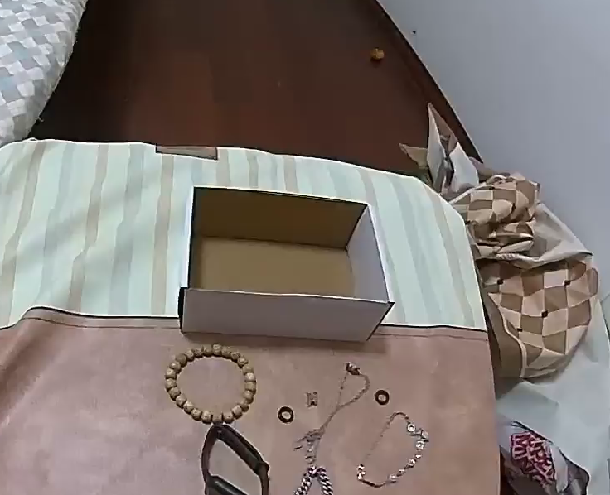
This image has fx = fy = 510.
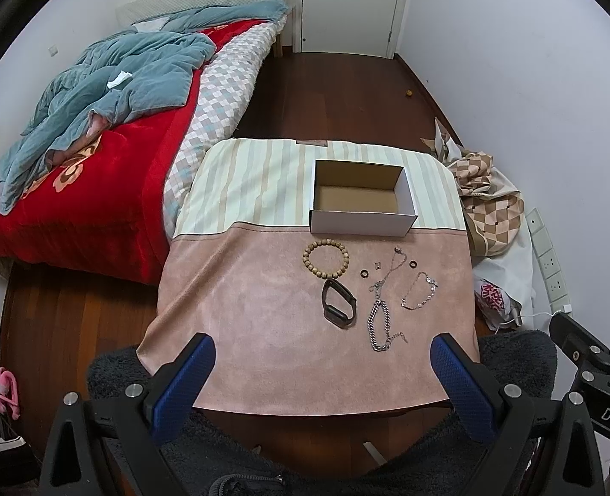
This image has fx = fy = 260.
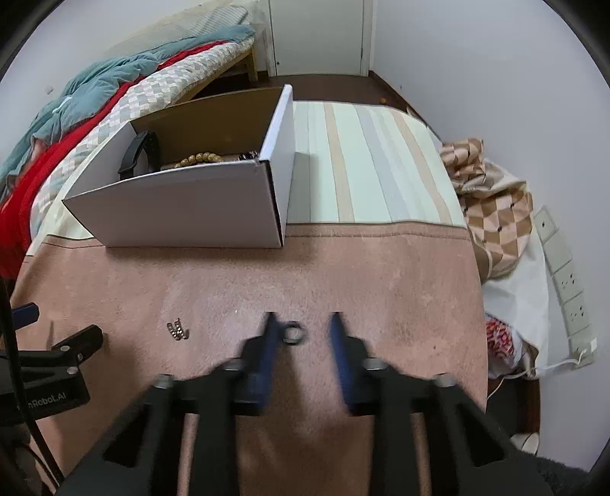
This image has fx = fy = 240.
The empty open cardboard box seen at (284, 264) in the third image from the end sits 516 mm from the camera.
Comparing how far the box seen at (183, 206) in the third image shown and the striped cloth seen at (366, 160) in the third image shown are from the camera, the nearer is the box.
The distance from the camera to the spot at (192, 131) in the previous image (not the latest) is 582 mm.
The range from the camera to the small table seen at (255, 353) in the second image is 370 mm.
